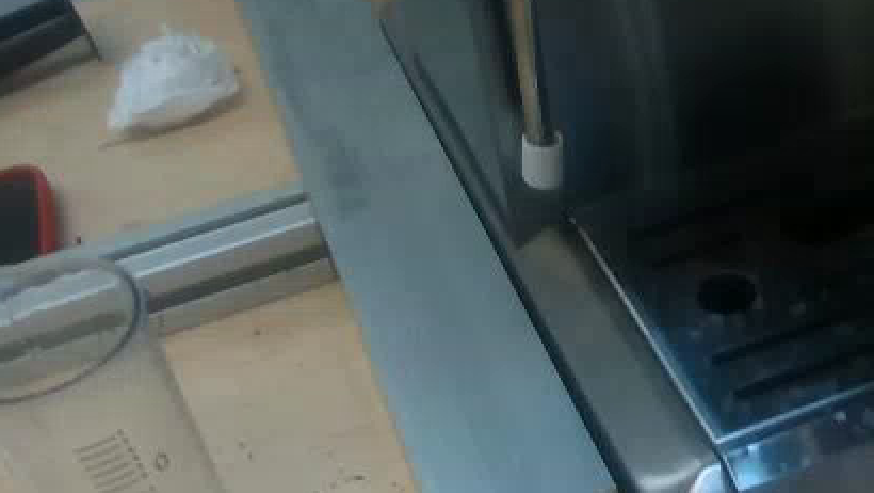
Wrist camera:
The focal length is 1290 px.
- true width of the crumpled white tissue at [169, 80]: 54 mm
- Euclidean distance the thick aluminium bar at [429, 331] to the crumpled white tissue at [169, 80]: 240 mm
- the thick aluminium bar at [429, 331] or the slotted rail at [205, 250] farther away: the slotted rail
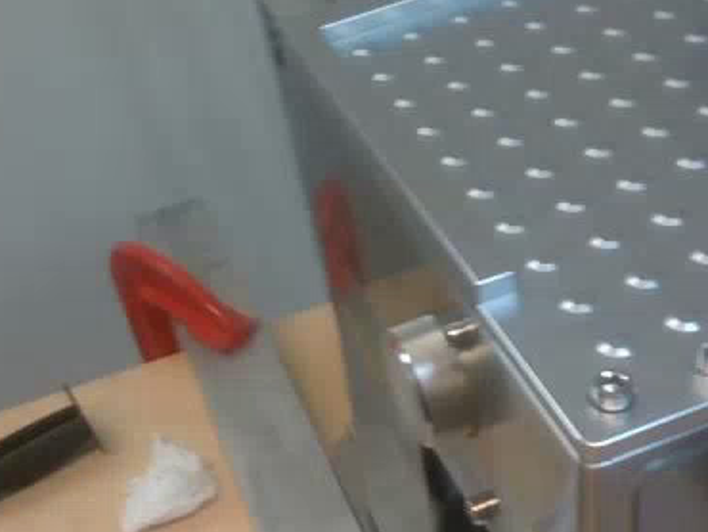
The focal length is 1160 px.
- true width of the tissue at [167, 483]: 48 mm
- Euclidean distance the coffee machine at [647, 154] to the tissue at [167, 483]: 414 mm
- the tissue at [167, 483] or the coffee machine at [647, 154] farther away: the tissue
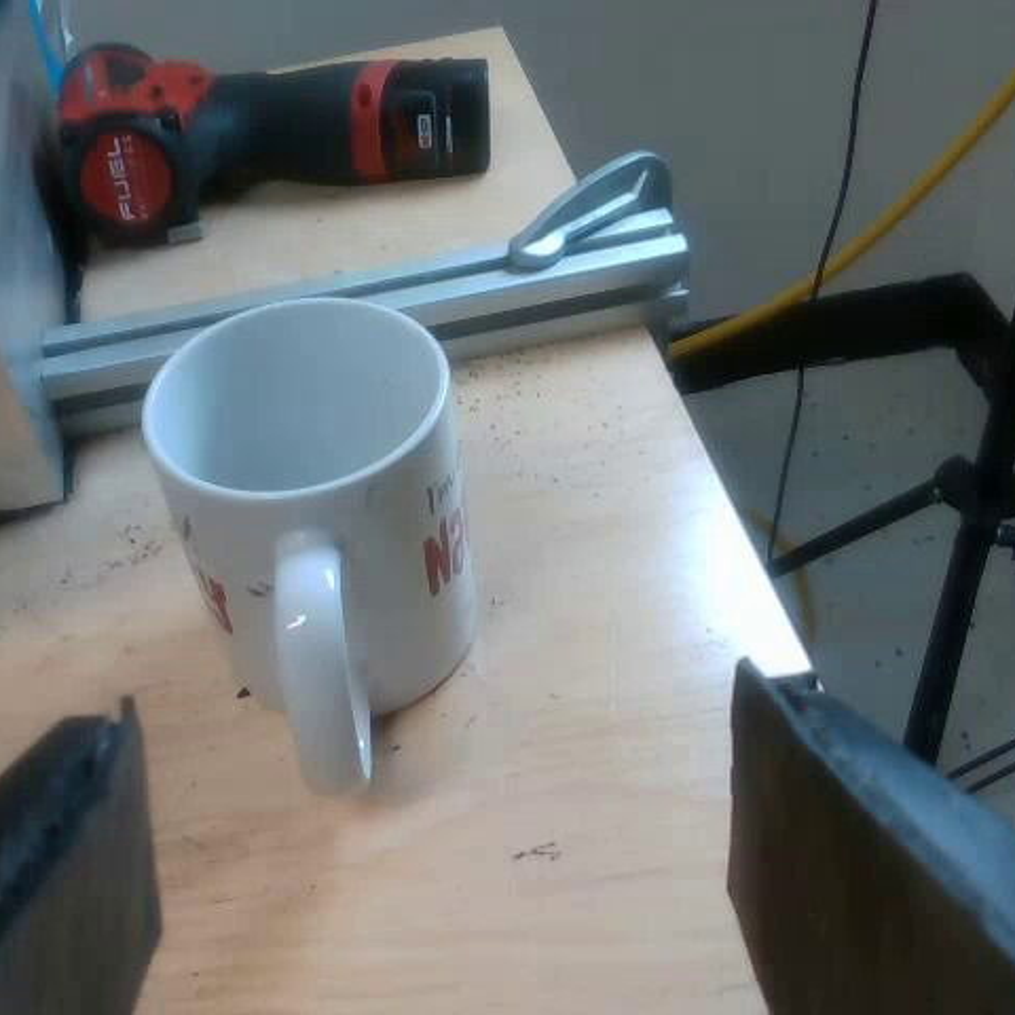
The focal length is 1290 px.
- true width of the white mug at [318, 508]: 76 mm
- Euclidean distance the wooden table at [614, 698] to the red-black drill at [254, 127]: 322 mm
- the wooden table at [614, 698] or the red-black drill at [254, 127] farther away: the red-black drill
